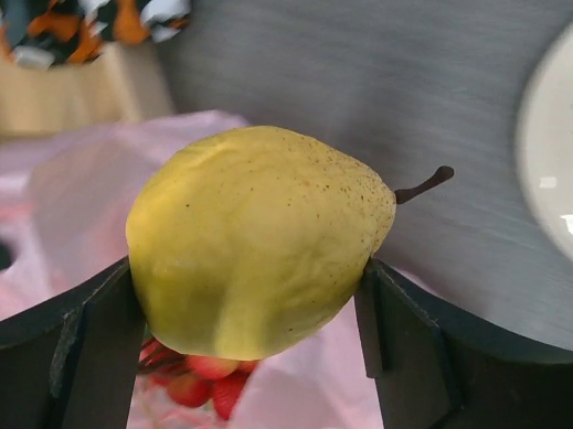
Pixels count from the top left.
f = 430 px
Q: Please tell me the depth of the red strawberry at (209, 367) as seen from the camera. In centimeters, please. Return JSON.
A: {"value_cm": 30.3}
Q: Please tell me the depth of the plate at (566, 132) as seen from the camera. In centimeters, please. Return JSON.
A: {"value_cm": 27.6}
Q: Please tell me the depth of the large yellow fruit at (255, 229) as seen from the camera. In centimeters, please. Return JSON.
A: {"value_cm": 11.3}
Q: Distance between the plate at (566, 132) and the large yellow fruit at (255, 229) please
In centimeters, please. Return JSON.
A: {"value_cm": 26.2}
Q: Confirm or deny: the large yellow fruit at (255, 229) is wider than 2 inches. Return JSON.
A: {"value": true}
